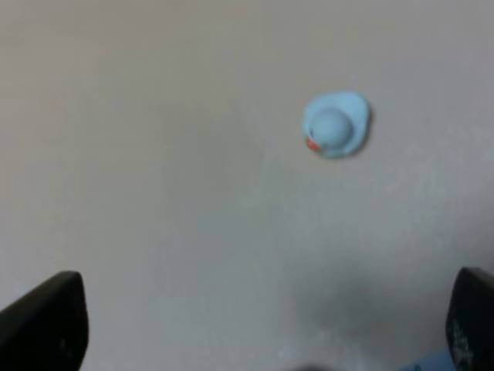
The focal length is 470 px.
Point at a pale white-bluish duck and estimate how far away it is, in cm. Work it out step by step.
Pixel: (335, 125)
Edges: (302, 124), (368, 124)
Span in the image = 368 - 302 = 66 px
Real span ≈ 4.4 cm
Depth = focal length * real span / span in the image = 470 * 4.4 / 66 = 31.3 cm
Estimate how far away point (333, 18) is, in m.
0.342
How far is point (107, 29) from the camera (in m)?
0.347
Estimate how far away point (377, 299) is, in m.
0.310
